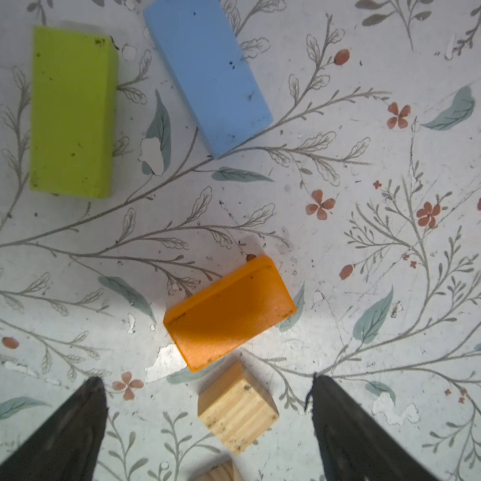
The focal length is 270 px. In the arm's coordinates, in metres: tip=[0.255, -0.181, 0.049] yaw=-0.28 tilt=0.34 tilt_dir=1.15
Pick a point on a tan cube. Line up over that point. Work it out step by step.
Tan cube: pixel (236, 406)
Spot straight below the gripper: (206, 343)
Offset right in the picture: about 0.015 m
Offset up in the picture: about -0.032 m
Picture right, in the arm's axes = (cos(yaw), sin(yaw)) = (cos(-0.28), sin(-0.28)) = (0.961, -0.276)
Picture up, in the arm's axes = (-sin(yaw), cos(yaw)) = (0.276, 0.961)
Move = offset right * picture right + offset up * picture up = 0.015 * (0.961, -0.276) + (-0.032) * (0.276, 0.961) = (0.006, -0.035) m
Target = tip + move = (0.255, -0.181) + (0.006, -0.035) = (0.261, -0.216) m
Length of the move = sqrt(0.006^2 + (-0.035)^2) = 0.036 m
Lined up before moving (within 0.02 m)? 0.036 >= 0.02, so no
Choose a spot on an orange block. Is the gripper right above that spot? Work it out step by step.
Orange block: pixel (228, 312)
Spot straight below the gripper: (206, 343)
Offset right in the picture: about 0.010 m
Offset up in the picture: about 0.014 m
Picture right, in the arm's axes = (cos(yaw), sin(yaw)) = (cos(-0.28), sin(-0.28)) = (0.961, -0.276)
Picture up, in the arm's axes = (-sin(yaw), cos(yaw)) = (0.276, 0.961)
Move = offset right * picture right + offset up * picture up = 0.010 * (0.961, -0.276) + 0.014 * (0.276, 0.961) = (0.013, 0.011) m
Target = tip + move = (0.255, -0.181) + (0.013, 0.011) = (0.268, -0.170) m
Length of the move = sqrt(0.013^2 + 0.011^2) = 0.017 m
Lined up (within 0.02 m)? 0.017 < 0.02, so yes
